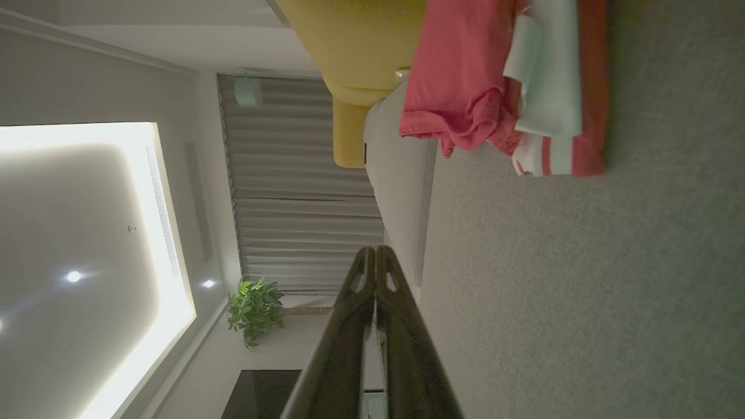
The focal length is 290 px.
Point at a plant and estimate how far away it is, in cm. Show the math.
Pixel: (254, 303)
Edges: (254, 346), (256, 282)
Size in pixels = √((256 - 254)² + (346 - 282)²) = 64 px
Physical size ≈ 76.9 cm
Depth = focal length · physical size / size in pixels = 290 · 76.9 / 64 = 348.5 cm
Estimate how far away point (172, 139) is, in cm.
303.6
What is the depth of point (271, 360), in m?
3.19
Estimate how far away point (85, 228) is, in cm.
209.9
